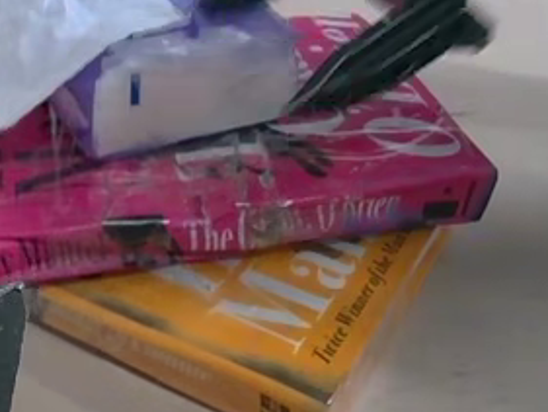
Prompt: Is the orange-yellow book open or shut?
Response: It is shut and lying flat.

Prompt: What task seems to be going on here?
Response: The gripper seems to be picking up or placing a plastic-wrapped purple and white pack.

Prompt: How far would I have to move to get from point (367, 196) to the purple tissue pack seen at (188, 84) in a straight line?
Response: Around 80 millimetres.

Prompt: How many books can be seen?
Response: Two books

